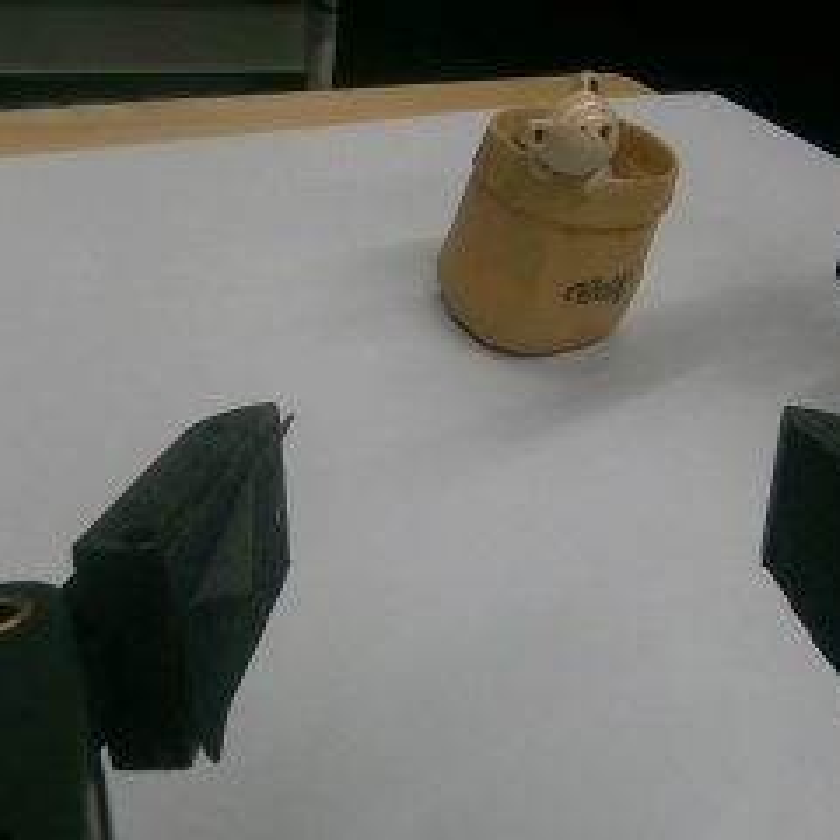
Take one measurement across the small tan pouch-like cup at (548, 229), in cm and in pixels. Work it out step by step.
Actual size ≈ 7.4 cm
Edges: (463, 199), (641, 263)
Apparent size = √((641 − 463)² + (263 − 199)²) = 189 px
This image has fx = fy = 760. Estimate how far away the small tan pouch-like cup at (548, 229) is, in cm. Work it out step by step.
Depth = focal length × actual size ÷ apparent size = 760 × 7.4 ÷ 189 = 29.8 cm
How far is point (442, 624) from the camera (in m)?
0.211
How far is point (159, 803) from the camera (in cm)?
16.3
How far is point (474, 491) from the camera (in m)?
0.251
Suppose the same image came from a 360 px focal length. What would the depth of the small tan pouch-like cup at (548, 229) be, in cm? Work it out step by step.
Depth = focal length × actual size ÷ apparent size = 360 × 7.4 ÷ 189 = 14.1 cm
